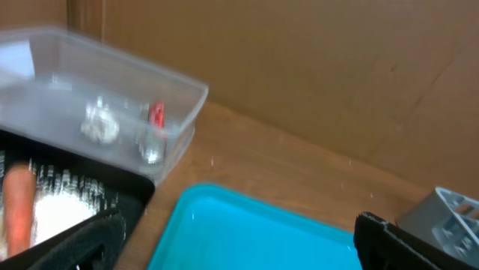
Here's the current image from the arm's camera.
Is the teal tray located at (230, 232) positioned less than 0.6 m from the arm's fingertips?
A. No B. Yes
B.
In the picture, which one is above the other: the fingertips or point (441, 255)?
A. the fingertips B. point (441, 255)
A.
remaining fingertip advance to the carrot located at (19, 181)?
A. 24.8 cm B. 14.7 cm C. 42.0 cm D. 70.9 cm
B.
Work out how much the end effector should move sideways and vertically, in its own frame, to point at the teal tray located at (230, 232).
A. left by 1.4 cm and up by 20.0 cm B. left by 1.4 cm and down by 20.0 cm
B.
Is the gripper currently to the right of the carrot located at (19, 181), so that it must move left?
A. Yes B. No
A.
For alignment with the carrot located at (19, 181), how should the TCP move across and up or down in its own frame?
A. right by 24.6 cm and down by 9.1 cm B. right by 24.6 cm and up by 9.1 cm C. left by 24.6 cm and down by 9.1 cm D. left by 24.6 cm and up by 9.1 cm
C.
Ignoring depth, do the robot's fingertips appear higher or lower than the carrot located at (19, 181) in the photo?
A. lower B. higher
A.
